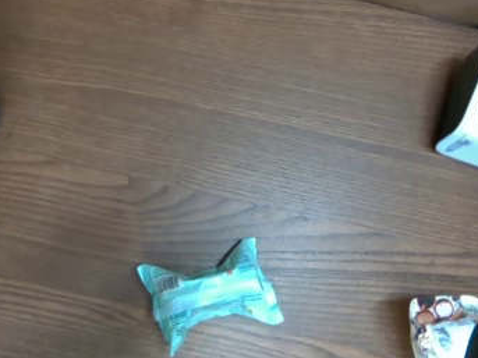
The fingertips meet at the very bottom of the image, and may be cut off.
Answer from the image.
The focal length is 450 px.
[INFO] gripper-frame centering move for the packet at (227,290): 0.007 m right, 0.189 m down
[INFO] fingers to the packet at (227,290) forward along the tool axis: 0.254 m
